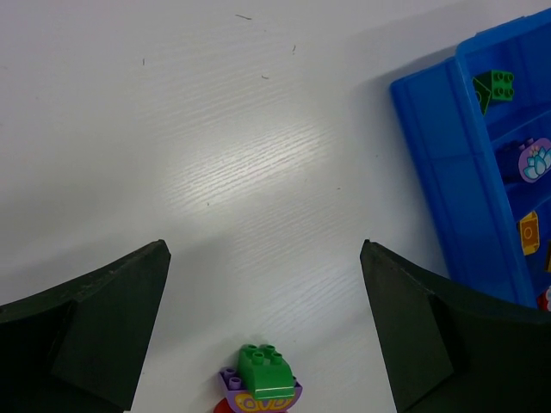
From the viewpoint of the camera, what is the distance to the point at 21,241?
0.223 meters

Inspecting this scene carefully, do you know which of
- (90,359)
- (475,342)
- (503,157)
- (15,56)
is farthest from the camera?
(503,157)

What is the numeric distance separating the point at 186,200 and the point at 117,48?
0.399 feet

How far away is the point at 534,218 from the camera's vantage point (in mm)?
383

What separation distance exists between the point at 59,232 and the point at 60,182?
0.114 ft

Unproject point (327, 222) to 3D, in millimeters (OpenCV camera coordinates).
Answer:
(45, 14, 312)

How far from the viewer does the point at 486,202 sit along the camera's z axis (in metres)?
0.292

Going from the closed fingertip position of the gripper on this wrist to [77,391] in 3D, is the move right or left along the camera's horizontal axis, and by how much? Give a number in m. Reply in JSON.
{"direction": "left", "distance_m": 0.043}

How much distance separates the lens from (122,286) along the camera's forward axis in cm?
10.7

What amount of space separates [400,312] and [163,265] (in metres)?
0.097

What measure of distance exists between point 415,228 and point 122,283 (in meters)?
0.312

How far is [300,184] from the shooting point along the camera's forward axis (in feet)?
0.988

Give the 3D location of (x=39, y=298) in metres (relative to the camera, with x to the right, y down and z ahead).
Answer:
(-0.062, 0.023, 0.086)

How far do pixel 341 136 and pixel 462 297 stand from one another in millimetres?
251

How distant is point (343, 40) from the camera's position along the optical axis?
0.316m

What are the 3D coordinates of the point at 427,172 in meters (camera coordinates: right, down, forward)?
(0.150, -0.035, 0.339)

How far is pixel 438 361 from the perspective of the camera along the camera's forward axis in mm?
80

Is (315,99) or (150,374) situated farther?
(315,99)

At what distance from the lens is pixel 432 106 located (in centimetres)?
30.0

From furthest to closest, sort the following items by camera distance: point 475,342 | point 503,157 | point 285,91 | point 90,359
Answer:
point 503,157, point 285,91, point 90,359, point 475,342

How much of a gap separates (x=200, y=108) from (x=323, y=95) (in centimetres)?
11.4

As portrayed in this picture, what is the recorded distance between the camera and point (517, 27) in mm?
286

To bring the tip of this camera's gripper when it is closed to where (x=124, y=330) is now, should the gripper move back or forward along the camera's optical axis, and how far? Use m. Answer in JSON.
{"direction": "back", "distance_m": 0.041}

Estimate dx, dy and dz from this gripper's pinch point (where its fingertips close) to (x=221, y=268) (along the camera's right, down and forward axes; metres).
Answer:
(-0.040, 0.032, 0.126)

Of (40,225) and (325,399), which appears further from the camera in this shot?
(325,399)

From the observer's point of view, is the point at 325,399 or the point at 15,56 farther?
the point at 325,399

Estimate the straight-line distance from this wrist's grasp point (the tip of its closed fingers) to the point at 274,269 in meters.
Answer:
0.148
